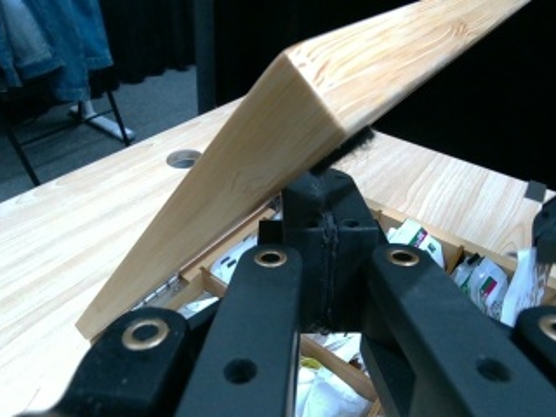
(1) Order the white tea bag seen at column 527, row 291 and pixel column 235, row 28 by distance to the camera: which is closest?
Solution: Looks like the white tea bag seen at column 527, row 291.
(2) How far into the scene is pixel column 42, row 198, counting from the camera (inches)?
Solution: Close to 17.3 inches.
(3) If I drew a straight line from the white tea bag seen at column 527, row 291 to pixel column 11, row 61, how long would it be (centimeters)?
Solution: roughly 150.2 centimeters
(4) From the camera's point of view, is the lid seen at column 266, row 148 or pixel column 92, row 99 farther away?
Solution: Pixel column 92, row 99 is further away.
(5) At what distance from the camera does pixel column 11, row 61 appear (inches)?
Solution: It's 47.6 inches away.
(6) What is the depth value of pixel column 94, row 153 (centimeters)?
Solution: Estimated at 179.1 centimeters.
